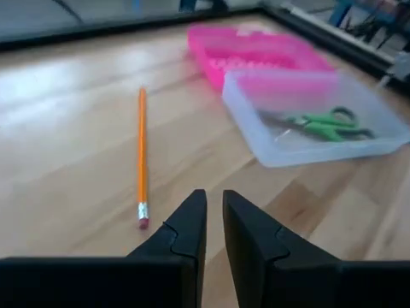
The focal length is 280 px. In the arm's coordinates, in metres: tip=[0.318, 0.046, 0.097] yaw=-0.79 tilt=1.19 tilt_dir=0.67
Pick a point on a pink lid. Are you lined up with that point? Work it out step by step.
Pink lid: at (249, 51)
Where the gripper would land, going straight down: (165, 299)
Error right in the image: about 0.111 m
Error up in the image: about 0.401 m
Image right, in the arm's axes = (cos(yaw), sin(yaw)) = (cos(-0.79), sin(-0.79)) = (0.704, -0.710)
Image up, in the arm's axes = (-sin(yaw), cos(yaw)) = (0.710, 0.704)
Move = error right * image right + error up * image up = 0.111 * (0.704, -0.710) + 0.401 * (0.710, 0.704) = (0.363, 0.203) m
Goal = tip + move = (0.318, 0.046) + (0.363, 0.203) = (0.681, 0.249) m
Distance to move = sqrt(0.363^2 + 0.203^2) = 0.416 m
Lined up (within 0.02 m)? 0.416 >= 0.02, so no
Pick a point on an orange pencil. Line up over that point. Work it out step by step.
Orange pencil: at (141, 154)
Where the gripper would land, going straight down: (165, 299)
Error right in the image: about -0.033 m
Error up in the image: about 0.120 m
Image right, in the arm's axes = (cos(yaw), sin(yaw)) = (cos(-0.79), sin(-0.79)) = (0.704, -0.710)
Image up, in the arm's axes = (-sin(yaw), cos(yaw)) = (0.710, 0.704)
Move = error right * image right + error up * image up = -0.033 * (0.704, -0.710) + 0.120 * (0.710, 0.704) = (0.062, 0.108) m
Goal = tip + move = (0.318, 0.046) + (0.062, 0.108) = (0.380, 0.154) m
Distance to move = sqrt(0.062^2 + 0.108^2) = 0.125 m
Lined up already (within 0.02 m)? 0.125 >= 0.02, so no
